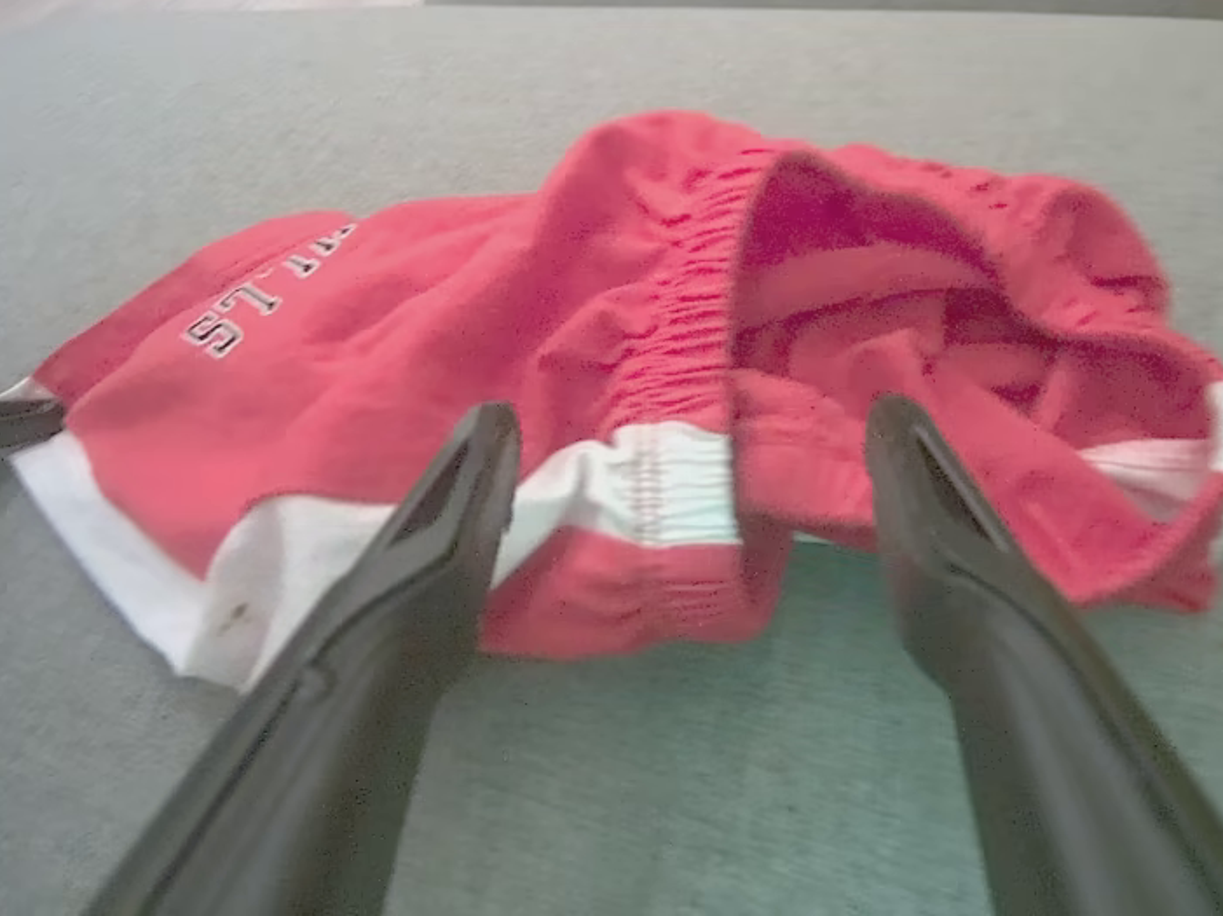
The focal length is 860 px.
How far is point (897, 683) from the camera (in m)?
0.17
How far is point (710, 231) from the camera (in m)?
0.17
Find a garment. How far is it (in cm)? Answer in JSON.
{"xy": [735, 281], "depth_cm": 16.7}
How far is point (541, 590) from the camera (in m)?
0.15
